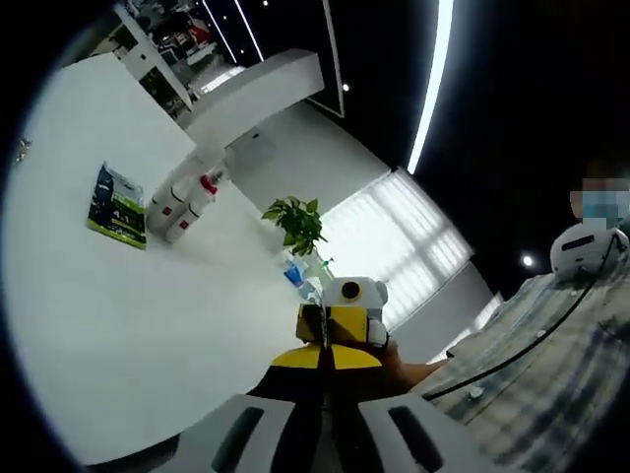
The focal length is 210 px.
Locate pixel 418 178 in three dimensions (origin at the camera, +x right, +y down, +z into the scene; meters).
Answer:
(1.390, -1.038, 2.707)

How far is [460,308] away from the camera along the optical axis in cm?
222.2

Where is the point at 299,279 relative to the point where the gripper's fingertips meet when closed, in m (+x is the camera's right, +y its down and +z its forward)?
(-0.124, 0.104, 0.945)

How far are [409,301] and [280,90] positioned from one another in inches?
126.04

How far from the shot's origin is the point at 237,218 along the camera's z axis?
0.88 metres

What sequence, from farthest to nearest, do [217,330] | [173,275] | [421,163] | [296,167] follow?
[296,167] > [421,163] > [217,330] > [173,275]

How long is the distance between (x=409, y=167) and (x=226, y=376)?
271.8cm

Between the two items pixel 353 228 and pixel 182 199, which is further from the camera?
pixel 353 228

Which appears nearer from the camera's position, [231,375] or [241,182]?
[231,375]

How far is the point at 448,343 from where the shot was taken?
7.001 feet

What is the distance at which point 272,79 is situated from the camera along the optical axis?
192.1 centimetres

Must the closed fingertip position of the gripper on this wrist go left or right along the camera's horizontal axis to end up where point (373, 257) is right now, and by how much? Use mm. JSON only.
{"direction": "right", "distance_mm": 612}

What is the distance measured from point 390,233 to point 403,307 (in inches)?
37.59

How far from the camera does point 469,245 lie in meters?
2.40

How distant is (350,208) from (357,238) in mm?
434

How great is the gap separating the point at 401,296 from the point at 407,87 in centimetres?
259.2

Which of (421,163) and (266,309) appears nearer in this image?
(266,309)

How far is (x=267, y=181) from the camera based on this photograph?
2.87 meters

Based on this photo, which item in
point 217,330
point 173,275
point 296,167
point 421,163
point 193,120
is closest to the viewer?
point 173,275

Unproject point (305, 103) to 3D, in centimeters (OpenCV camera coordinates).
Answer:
(-35.3, -277.8, 325.8)

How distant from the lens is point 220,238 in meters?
0.56

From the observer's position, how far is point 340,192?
275.1 centimetres

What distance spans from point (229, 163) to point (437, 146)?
314.1 cm

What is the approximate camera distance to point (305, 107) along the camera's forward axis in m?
3.22

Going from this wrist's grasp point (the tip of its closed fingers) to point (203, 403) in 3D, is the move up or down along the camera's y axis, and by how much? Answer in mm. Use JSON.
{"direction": "down", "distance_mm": 129}

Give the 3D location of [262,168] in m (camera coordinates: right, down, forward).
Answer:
(-0.949, -1.237, 2.931)

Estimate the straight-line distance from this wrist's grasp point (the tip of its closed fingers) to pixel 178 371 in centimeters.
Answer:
19.4
